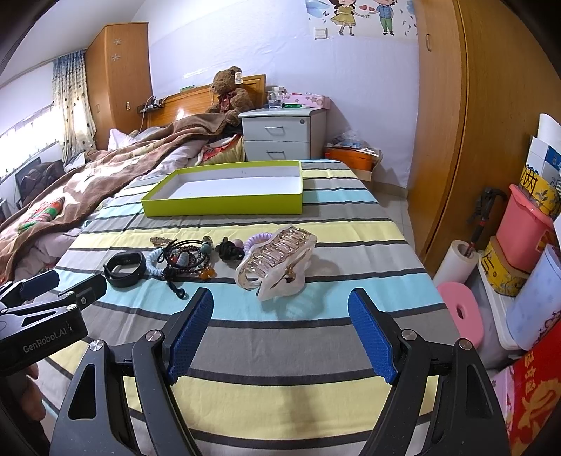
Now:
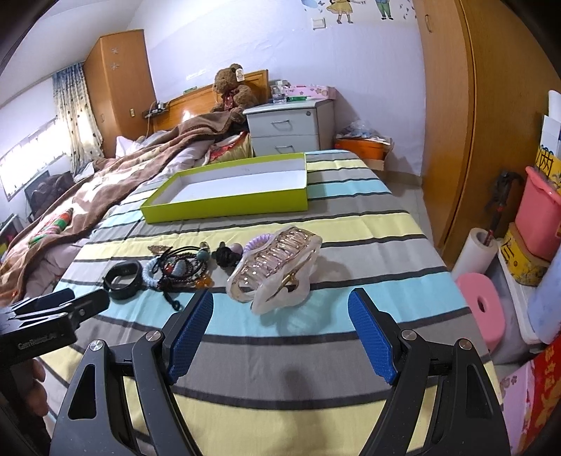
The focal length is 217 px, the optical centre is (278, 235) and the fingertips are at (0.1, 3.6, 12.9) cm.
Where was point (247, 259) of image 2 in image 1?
[254, 251]
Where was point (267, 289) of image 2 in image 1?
[273, 278]
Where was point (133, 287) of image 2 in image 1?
[135, 275]
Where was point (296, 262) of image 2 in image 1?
[295, 257]
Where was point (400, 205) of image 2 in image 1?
[385, 214]
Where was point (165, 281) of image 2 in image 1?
[170, 270]
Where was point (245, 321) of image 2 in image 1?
[247, 308]
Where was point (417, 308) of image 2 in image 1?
[398, 301]
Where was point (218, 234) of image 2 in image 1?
[218, 230]
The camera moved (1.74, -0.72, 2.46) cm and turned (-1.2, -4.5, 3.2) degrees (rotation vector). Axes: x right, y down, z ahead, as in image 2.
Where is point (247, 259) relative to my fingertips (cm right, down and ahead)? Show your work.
Match in image 1: (254, 251)
Lens distortion: small
With the camera's turn undone = (254, 251) rotated by (1.2, 4.5, -3.2) degrees = (272, 247)
Parallax in x = 272 - 247 = 25 px
Pixels from centre = 272 - 278 = -6 px
Depth = (focal length * move right - pixels from centre * move ahead) / parallax = (217 * 1.74 - (-6) * 2.46) / 25 = (377.58 - (-14.76)) / 25 = 392.34 / 25 = 15.7 cm
Right of the camera = (x - centre x) * depth / focal length = (247 - 278) * 15.7 / 217 = -2.2 cm
Down from the camera = (y - centre y) * depth / focal length = (259 - 235) * 15.7 / 217 = 1.7 cm
From the fingertips = (right, down, depth) - fingertips = (-2.2, 1.7, 15.7) - (0.1, 3.6, 12.9) = (-2.3, -1.9, 2.8) cm
Between the fingers? no
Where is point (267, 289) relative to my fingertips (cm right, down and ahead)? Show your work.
Match in image 1: (273, 278)
Lens distortion: small
With the camera's turn undone = (273, 278) rotated by (1.2, 4.5, -3.2) degrees = (292, 273)
Parallax in x = 292 - 267 = 25 px
Pixels from centre = 292 - 278 = 14 px
Depth = (focal length * move right - pixels from centre * move ahead) / parallax = (217 * 1.74 - 14 * 2.46) / 25 = (377.58 - 34.44) / 25 = 343.14 / 25 = 13.7 cm
Right of the camera = (x - centre x) * depth / focal length = (267 - 278) * 13.7 / 217 = -0.7 cm
Down from the camera = (y - centre y) * depth / focal length = (289 - 235) * 13.7 / 217 = 3.4 cm
From the fingertips = (right, down, depth) - fingertips = (-0.7, 3.4, 13.7) - (0.1, 3.6, 12.9) = (-0.8, -0.2, 0.8) cm
Between the fingers? maybe
